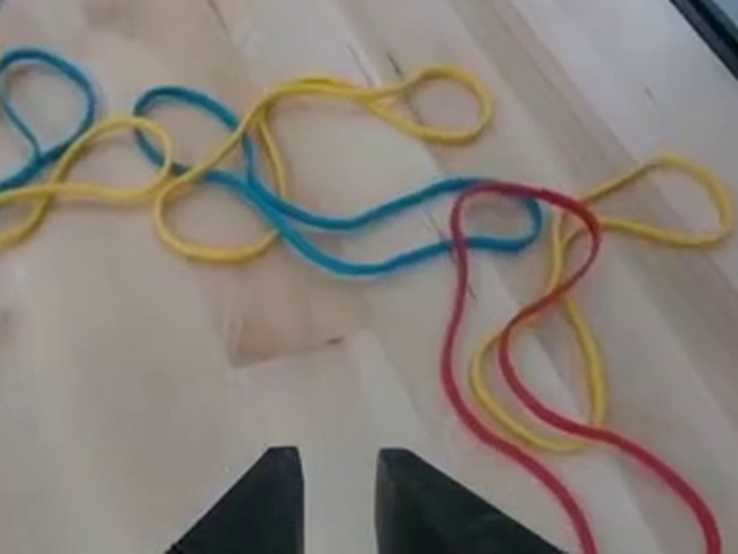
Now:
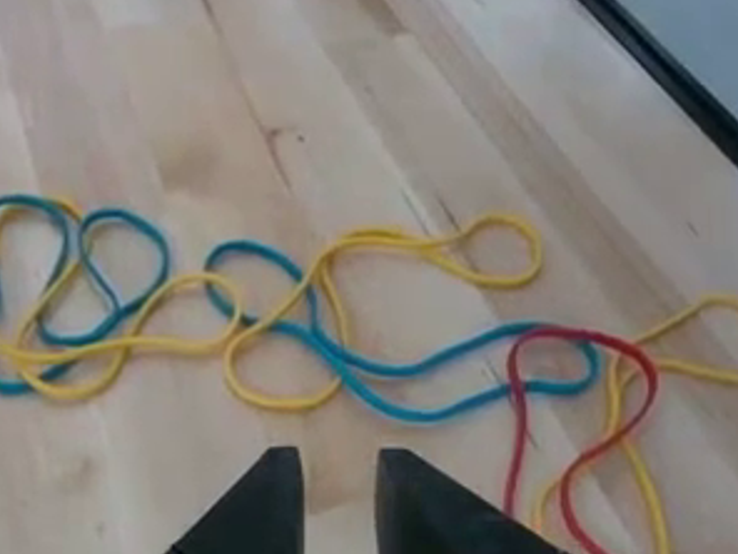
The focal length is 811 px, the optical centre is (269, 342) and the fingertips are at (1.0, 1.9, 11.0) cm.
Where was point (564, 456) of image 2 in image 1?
[504, 311]
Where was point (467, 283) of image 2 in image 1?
[411, 136]
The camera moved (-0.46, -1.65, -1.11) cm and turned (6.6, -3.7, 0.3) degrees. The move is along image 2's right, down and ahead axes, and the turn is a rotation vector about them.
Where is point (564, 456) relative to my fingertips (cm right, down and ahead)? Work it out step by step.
In image 1: (504, 311)
Lens distortion: small
Corrected for the turn = (504, 311) rotated by (-6.6, 3.7, -0.3) degrees = (563, 404)
Parallax in y = 404 - 456 = -52 px
Pixels from centre = 404 - 342 = 62 px
Depth = (focal length * move down - pixels from centre * move ahead) / parallax = (811 * (-1.65) - 62 * (-1.11)) / (-52) = (-1338.15 - (-68.82)) / (-52) = -1269.33 / (-52) = 24.4 cm
Right of the camera = (x - centre x) * depth / focal length = (564 - 269) * 24.4 / 811 = 8.9 cm
Down from the camera = (y - centre y) * depth / focal length = (456 - 342) * 24.4 / 811 = 3.4 cm
Offset = (right, down, depth) - fingertips = (8.9, 3.4, 24.4) - (1.0, 1.9, 11.0) = (7.9, 1.5, 13.4) cm
Between the fingers? no
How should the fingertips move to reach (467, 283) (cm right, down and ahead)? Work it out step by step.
In image 1: (411, 136)
Lens distortion: small
Corrected for the turn = (411, 136) rotated by (-6.6, 3.7, -0.3) degrees = (461, 230)
Parallax in y = 230 - 283 = -53 px
Pixels from centre = 230 - 342 = -112 px
Depth = (focal length * move down - pixels from centre * move ahead) / parallax = (811 * (-1.65) - (-112) * (-1.11)) / (-53) = (-1338.15 - 124.32) / (-53) = -1462.47 / (-53) = 27.6 cm
Right of the camera = (x - centre x) * depth / focal length = (467 - 269) * 27.6 / 811 = 6.7 cm
Down from the camera = (y - centre y) * depth / focal length = (283 - 342) * 27.6 / 811 = -2.0 cm
Offset = (right, down, depth) - fingertips = (6.7, -2.0, 27.6) - (1.0, 1.9, 11.0) = (5.7, -3.9, 16.6) cm
Between the fingers? no
